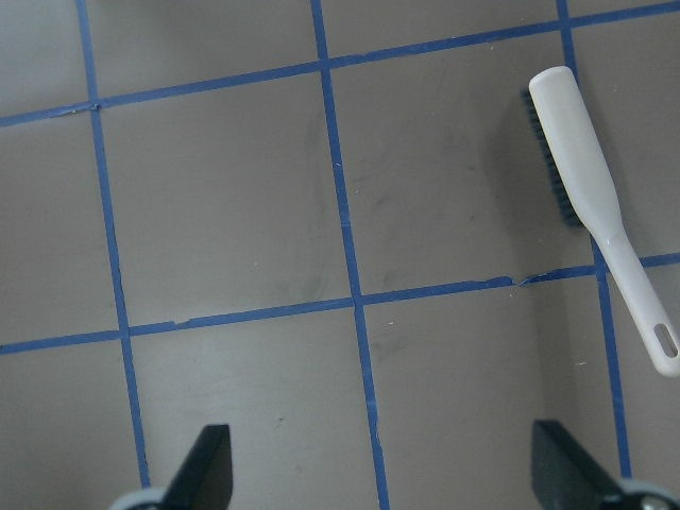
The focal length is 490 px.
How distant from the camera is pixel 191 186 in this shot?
1.651 feet

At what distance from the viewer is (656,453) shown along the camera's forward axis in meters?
0.477

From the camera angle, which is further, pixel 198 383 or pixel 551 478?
pixel 198 383

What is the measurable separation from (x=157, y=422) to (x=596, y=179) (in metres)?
0.487

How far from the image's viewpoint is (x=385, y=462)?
1.629 ft

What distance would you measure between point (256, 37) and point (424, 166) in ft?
0.699

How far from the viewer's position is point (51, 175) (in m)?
0.514

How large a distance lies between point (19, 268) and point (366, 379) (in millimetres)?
384

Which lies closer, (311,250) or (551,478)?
(551,478)

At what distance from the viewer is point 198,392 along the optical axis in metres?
0.509

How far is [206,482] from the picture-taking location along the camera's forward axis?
119 mm

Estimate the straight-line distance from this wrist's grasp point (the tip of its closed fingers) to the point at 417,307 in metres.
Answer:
0.336

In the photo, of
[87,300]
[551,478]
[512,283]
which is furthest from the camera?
[87,300]

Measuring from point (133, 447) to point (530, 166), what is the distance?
1.633 ft

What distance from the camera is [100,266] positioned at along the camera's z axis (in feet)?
1.680

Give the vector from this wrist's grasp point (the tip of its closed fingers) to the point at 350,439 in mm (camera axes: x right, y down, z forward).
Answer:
(-7, 131, 339)

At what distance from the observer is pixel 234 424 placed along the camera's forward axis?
50.7cm

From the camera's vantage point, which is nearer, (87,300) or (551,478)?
(551,478)

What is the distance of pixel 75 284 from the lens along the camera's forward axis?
515mm

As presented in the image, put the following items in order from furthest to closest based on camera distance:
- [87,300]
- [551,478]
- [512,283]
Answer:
[87,300] > [512,283] > [551,478]

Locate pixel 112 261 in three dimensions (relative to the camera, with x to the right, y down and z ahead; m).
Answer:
(-0.244, 0.011, 0.511)

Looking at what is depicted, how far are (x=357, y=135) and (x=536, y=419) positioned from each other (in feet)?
1.090

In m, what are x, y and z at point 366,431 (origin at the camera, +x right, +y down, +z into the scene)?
(0.020, 0.183, 0.497)

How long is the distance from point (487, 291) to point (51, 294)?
0.451 m

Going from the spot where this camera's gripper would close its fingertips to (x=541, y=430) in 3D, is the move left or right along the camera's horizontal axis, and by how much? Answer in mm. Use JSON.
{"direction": "right", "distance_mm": 44}

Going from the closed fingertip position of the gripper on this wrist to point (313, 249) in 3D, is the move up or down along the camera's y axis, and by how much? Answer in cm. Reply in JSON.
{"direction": "up", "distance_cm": 6.3}

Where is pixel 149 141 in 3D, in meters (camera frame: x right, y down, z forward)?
(-0.203, -0.113, 0.505)
